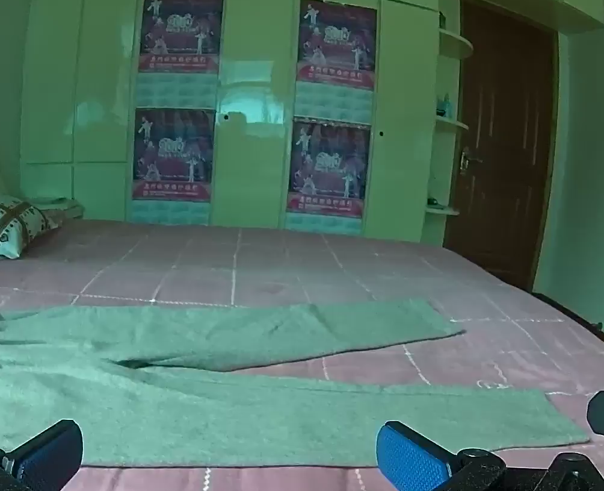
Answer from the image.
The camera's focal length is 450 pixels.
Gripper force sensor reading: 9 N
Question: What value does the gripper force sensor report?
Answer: The gripper force sensor reports 9 N.

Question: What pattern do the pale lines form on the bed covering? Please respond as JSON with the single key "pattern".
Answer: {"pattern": "grid"}

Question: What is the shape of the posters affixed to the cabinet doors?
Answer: The posters are rectangular.

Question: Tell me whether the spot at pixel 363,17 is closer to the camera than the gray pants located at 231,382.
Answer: no

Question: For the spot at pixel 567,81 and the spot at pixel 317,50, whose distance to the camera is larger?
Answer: the spot at pixel 567,81

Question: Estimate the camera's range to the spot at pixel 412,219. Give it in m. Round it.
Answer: I'd estimate 2.3 m.

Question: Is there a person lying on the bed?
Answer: No, there is no person lying on the bed.

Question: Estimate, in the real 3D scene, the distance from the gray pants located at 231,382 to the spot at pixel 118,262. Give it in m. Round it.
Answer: Looks like 0.7 m.

